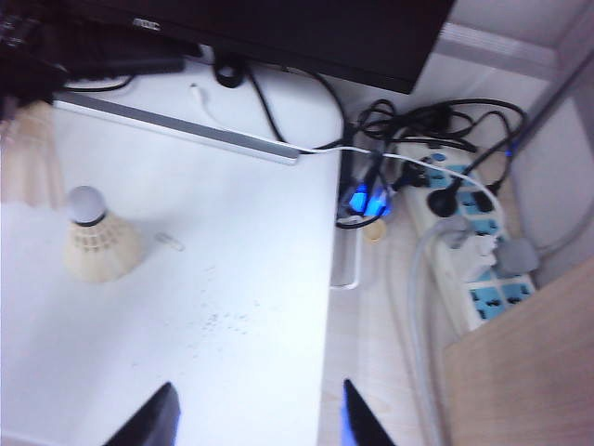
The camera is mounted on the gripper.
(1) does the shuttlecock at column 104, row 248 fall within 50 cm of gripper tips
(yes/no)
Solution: yes
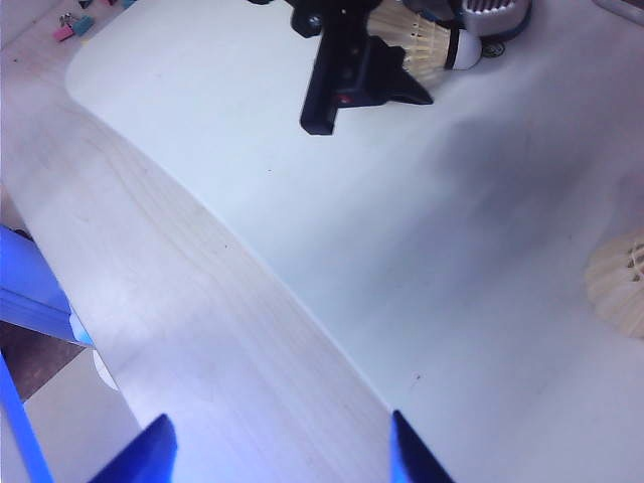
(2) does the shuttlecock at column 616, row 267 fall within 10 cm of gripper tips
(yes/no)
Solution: no
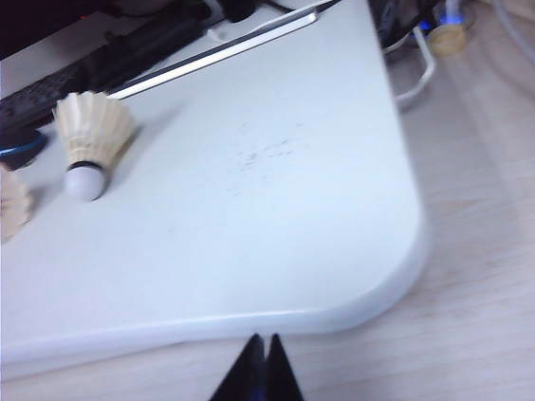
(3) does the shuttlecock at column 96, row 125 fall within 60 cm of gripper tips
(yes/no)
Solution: yes
